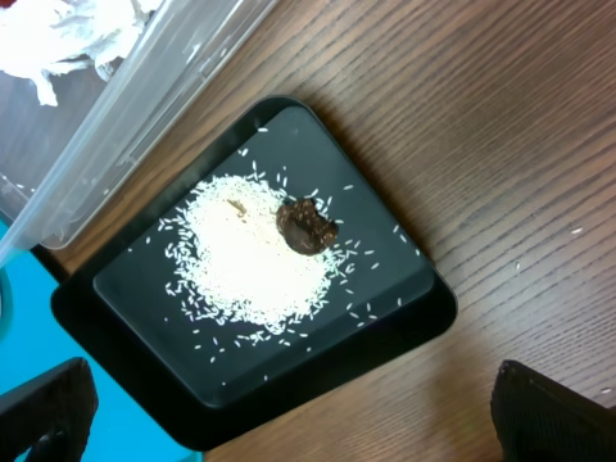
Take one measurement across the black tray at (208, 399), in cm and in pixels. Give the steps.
Physical size: about 19.7 cm
Opposite edges: (164, 190), (323, 391)
Size in pixels = sqrt((323 - 164)^2 + (391 - 190)^2) = 256 px
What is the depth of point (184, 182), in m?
0.311
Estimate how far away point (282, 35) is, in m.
0.262
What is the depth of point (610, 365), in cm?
29.5
